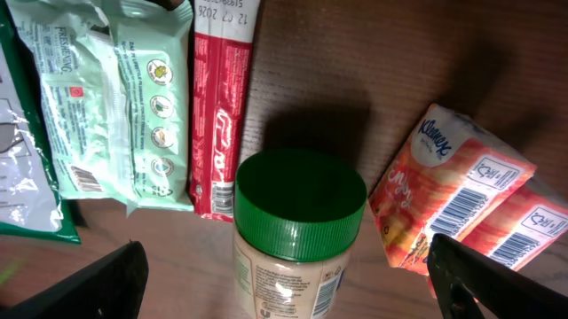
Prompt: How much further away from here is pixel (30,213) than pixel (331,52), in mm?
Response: Around 50 mm

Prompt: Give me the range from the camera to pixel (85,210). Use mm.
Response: Around 215 mm

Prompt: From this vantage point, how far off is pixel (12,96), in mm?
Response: Around 157 mm

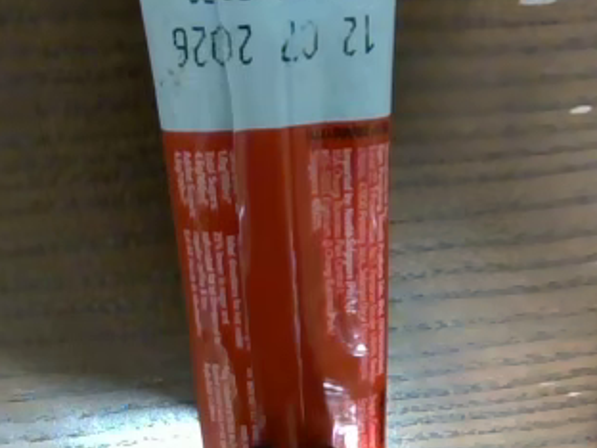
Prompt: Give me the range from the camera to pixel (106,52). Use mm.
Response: Around 80 mm

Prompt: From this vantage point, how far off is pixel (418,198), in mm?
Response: Around 94 mm

